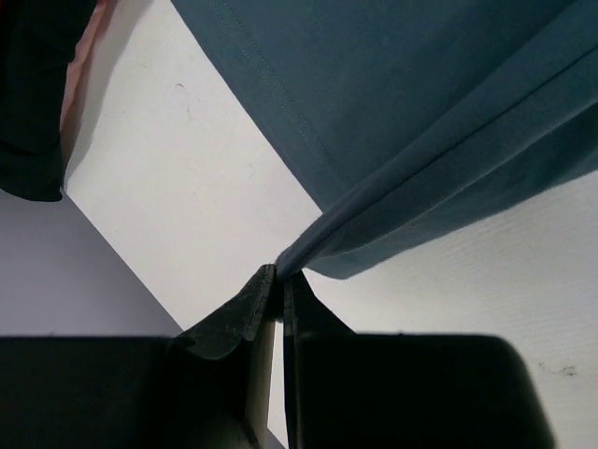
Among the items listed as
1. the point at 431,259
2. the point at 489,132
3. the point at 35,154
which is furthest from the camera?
the point at 35,154

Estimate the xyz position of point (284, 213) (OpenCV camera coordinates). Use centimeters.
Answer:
(-0.7, -1.0, 23.0)

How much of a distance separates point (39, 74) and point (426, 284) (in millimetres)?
249

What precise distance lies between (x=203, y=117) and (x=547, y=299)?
213mm

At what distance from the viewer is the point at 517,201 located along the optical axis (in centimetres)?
16.3

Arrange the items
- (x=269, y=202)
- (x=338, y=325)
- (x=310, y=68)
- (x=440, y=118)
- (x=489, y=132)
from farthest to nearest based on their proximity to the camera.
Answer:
(x=269, y=202)
(x=310, y=68)
(x=440, y=118)
(x=489, y=132)
(x=338, y=325)

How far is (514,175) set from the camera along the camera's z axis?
0.157 metres

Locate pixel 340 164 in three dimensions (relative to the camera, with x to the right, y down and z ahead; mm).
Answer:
(24, -35, 195)

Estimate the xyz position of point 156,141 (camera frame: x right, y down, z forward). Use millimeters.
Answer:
(-96, -61, 252)

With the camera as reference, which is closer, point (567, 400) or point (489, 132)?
point (489, 132)

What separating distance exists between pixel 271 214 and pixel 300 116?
6.8cm

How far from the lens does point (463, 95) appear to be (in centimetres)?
15.1

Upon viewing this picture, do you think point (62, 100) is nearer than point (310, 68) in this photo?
No

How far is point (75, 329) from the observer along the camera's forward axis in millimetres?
358

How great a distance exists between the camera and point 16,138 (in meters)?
0.248

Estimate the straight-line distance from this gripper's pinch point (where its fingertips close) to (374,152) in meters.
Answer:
0.079

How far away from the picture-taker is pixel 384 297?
22.5 cm

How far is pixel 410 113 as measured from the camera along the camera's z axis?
16.5 centimetres

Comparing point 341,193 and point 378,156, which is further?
point 341,193

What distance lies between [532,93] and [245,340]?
129 millimetres

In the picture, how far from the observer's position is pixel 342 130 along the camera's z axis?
185mm

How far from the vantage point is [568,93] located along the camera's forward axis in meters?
0.124

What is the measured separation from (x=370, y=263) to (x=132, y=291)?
27.3cm

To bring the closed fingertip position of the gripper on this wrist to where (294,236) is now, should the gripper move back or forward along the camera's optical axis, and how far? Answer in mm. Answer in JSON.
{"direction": "forward", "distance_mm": 85}

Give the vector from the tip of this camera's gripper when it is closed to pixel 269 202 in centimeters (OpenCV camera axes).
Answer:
(-1.1, -3.4, 8.2)

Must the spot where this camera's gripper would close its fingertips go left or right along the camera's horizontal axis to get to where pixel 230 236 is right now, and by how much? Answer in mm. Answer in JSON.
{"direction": "left", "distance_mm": 41}

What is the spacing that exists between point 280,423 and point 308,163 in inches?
6.07
